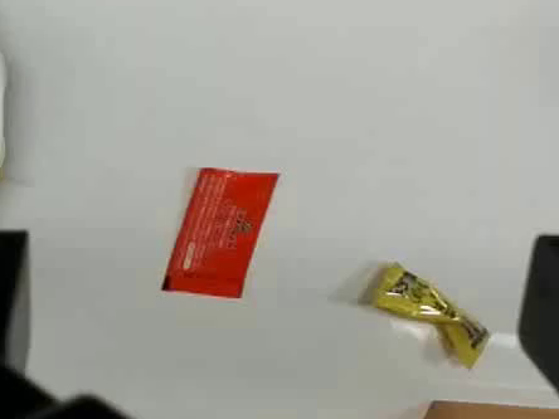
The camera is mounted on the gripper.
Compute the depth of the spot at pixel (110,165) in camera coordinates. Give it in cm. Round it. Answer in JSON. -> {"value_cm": 48}
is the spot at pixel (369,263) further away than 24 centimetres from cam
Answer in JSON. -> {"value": true}
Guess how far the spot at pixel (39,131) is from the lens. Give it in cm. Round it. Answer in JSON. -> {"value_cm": 46}
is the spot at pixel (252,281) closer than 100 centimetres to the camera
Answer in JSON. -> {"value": true}
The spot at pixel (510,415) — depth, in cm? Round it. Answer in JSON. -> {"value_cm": 67}
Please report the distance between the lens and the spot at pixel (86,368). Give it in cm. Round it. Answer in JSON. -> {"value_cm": 55}
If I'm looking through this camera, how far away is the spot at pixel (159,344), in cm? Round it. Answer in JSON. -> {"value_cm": 56}
